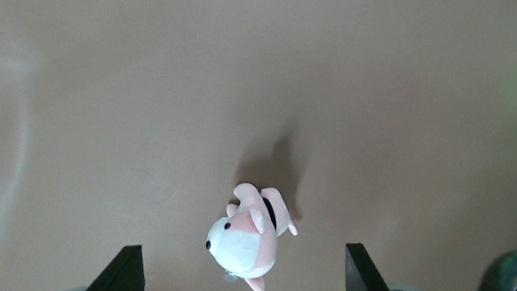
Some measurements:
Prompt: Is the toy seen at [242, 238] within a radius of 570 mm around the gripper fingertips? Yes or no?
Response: yes

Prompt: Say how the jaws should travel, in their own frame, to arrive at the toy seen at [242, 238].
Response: left 24 mm / down 158 mm / forward 349 mm

